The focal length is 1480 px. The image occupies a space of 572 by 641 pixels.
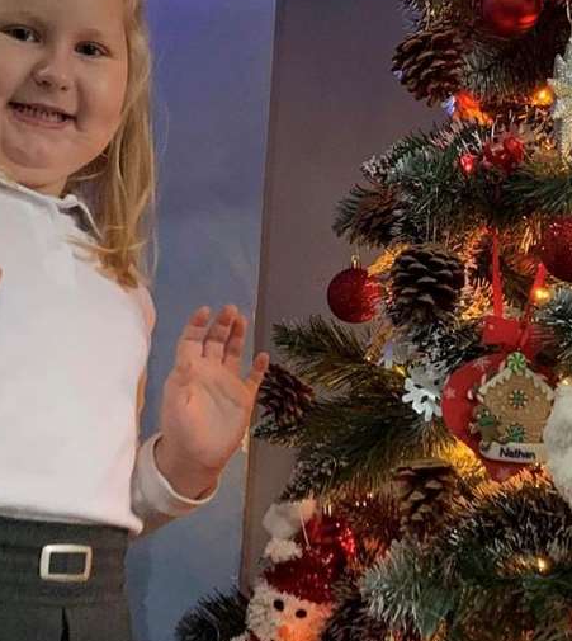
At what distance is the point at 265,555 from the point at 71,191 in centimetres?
40

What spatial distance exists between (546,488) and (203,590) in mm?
578

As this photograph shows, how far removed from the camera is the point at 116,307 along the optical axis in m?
1.36

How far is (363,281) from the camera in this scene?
4.51ft

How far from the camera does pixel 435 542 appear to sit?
3.78 feet

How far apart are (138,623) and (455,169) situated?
0.67m

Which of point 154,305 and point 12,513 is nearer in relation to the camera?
point 12,513

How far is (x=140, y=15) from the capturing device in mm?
1421

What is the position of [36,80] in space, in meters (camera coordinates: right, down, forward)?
(-0.22, -0.21, 1.33)

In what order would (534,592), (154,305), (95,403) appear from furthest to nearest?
(154,305), (95,403), (534,592)

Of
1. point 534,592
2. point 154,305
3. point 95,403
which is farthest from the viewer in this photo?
point 154,305

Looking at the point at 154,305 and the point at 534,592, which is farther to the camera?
the point at 154,305

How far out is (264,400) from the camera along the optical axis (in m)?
1.35

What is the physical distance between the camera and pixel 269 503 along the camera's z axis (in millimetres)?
1792

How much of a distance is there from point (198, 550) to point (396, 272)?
1.74 feet

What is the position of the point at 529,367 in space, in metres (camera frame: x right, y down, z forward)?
(0.19, 0.04, 1.16)

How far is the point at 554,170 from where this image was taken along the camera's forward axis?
1.19 m

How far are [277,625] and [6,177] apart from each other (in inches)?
18.2

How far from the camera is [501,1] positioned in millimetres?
1246

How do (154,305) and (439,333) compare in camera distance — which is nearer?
(439,333)

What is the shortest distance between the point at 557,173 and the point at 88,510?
47 cm

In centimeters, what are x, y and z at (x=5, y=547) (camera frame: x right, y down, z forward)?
(-22, 18, 120)

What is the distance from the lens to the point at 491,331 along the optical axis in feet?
3.91
